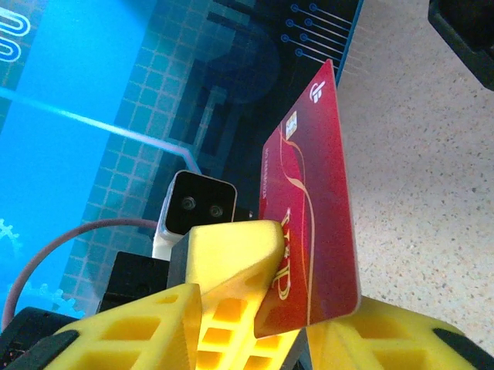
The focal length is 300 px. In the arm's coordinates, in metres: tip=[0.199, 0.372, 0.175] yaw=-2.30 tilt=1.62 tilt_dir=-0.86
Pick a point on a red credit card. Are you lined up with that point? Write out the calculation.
Red credit card: at (314, 289)
Spot straight below the gripper: (252, 300)
Gap right in the picture ≈ 0.020 m
Gap up in the picture ≈ -0.015 m, ignoring height (the point only appears above the landing spot because of the viewpoint)
Picture right, in the arm's axes = (cos(yaw), sin(yaw)) = (cos(-2.30), sin(-2.30)) = (-0.666, -0.746)
Picture up, in the arm's axes = (-sin(yaw), cos(yaw)) = (0.746, -0.666)
Move = gap right · picture right + gap up · picture up = 0.020 · (-0.666, -0.746) + (-0.015) · (0.746, -0.666) = (-0.025, -0.005) m
Goal = tip + move = (0.199, 0.372) + (-0.025, -0.005) = (0.174, 0.367) m
Distance to move = √((-0.025)² + (-0.005)²) = 0.025 m
Lined up (within 0.02 m)? 0.025 ≥ 0.02, so no
